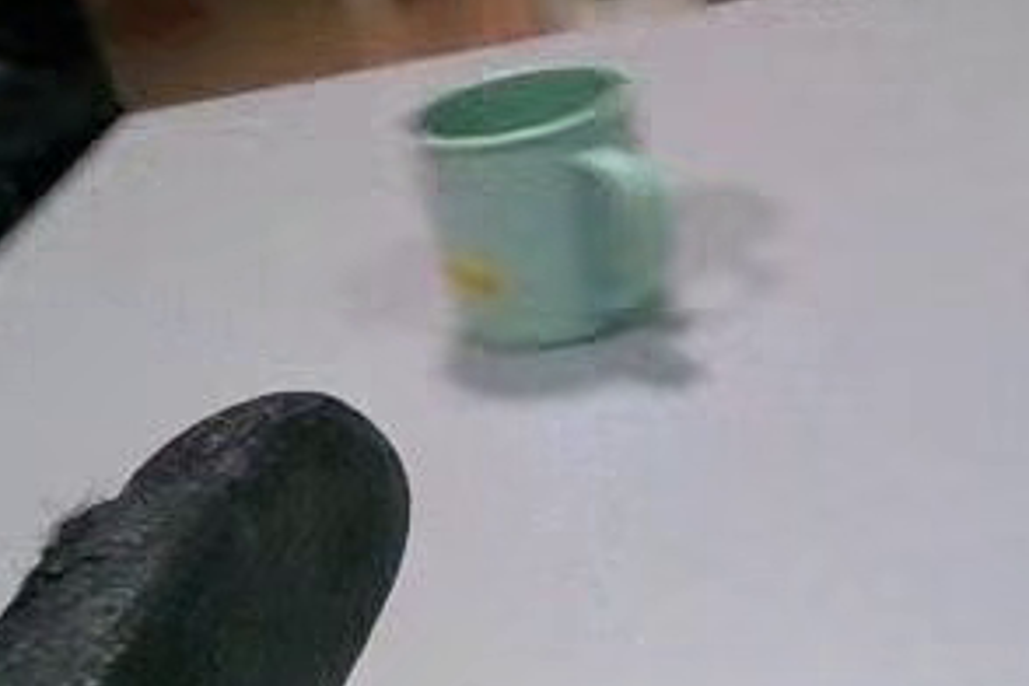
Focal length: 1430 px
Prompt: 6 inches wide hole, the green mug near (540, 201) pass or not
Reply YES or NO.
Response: YES

